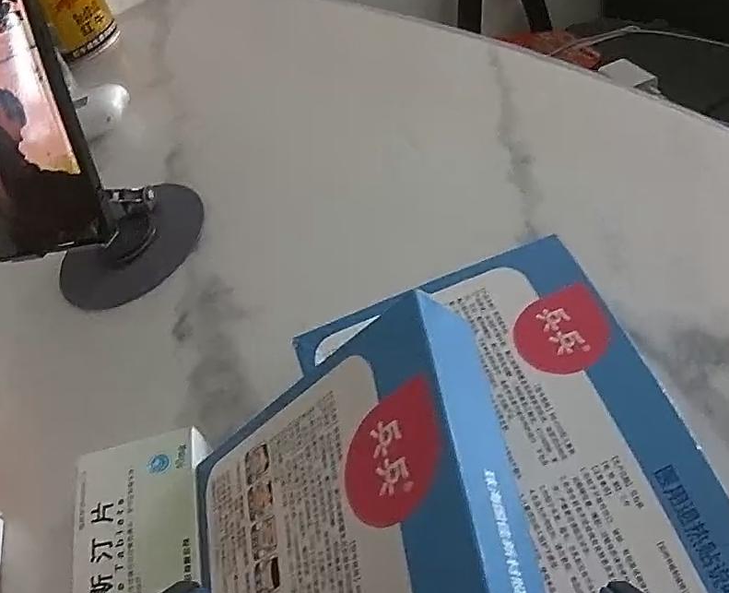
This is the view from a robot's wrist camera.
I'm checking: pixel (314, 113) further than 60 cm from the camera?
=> No.
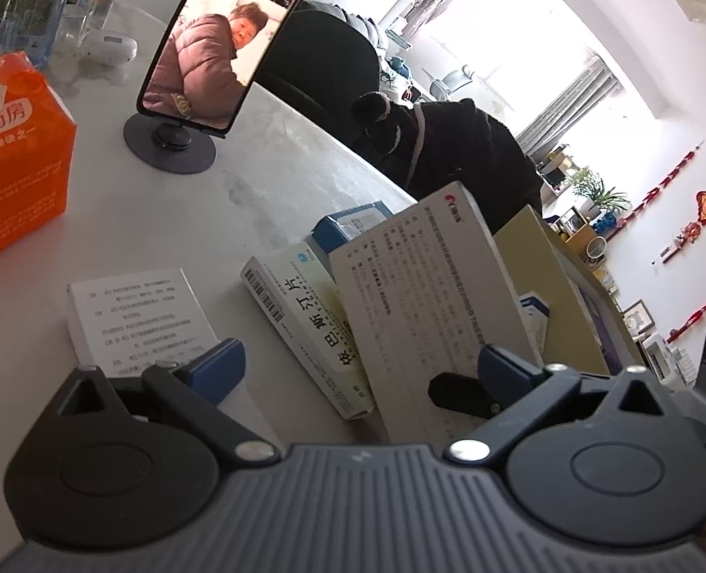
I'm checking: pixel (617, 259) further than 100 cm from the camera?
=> Yes.
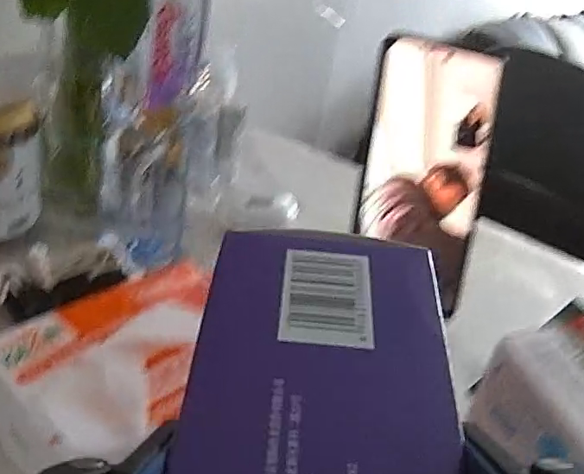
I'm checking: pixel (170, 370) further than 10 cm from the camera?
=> Yes.
